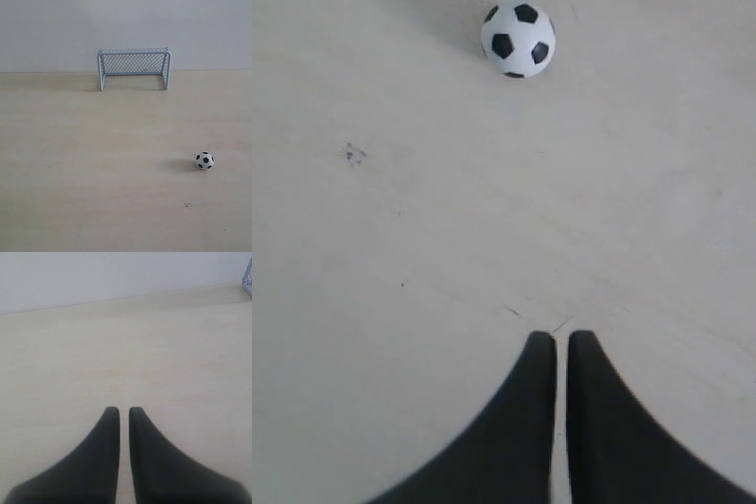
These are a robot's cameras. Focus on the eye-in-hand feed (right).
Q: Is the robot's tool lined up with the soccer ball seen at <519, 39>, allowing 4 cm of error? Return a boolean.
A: false
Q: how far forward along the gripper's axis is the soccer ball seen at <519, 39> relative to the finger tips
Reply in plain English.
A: Around 14.9 cm to go.
